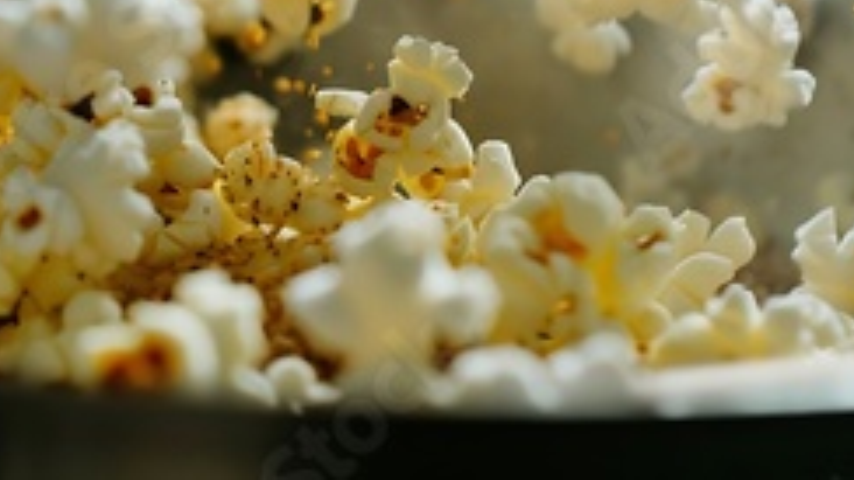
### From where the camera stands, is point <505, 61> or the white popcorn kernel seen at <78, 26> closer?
the white popcorn kernel seen at <78, 26>

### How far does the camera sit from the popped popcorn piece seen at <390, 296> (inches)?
~13.8 in

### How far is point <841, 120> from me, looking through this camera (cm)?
~51.8 cm

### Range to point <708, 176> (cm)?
~52.7 cm

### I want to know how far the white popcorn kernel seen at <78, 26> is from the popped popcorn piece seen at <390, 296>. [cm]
~5.7 cm

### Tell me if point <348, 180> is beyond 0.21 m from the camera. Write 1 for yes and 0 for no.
1

